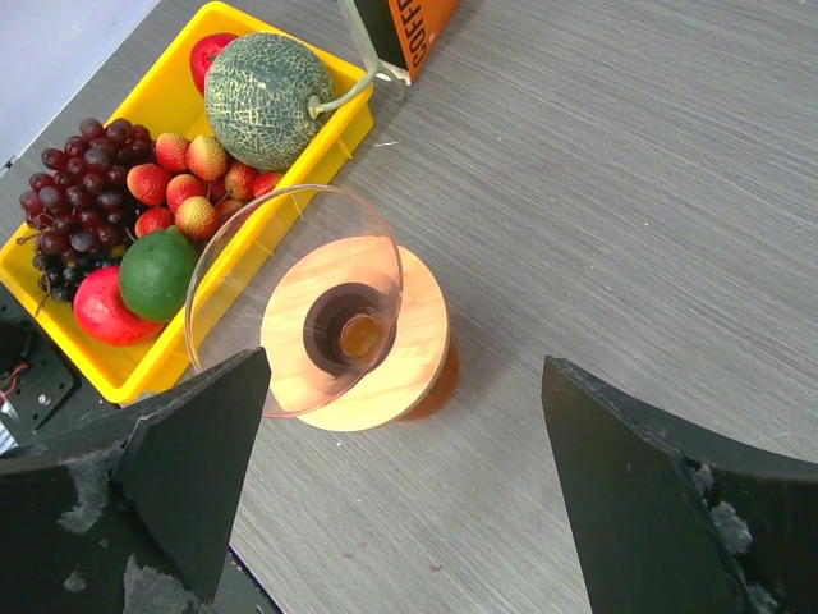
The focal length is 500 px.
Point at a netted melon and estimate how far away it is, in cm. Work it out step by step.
Pixel: (262, 82)
Edges: (225, 148), (305, 46)
Size in the image = √((305 - 225)² + (148 - 46)²) = 130 px
Physical size ≈ 11.4 cm
Depth = focal length · physical size / size in the image = 500 · 11.4 / 130 = 43.8 cm
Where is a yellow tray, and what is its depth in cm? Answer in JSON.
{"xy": [166, 102], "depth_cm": 55.1}
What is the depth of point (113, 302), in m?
0.445
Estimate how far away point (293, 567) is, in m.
0.408
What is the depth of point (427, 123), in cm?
49.8
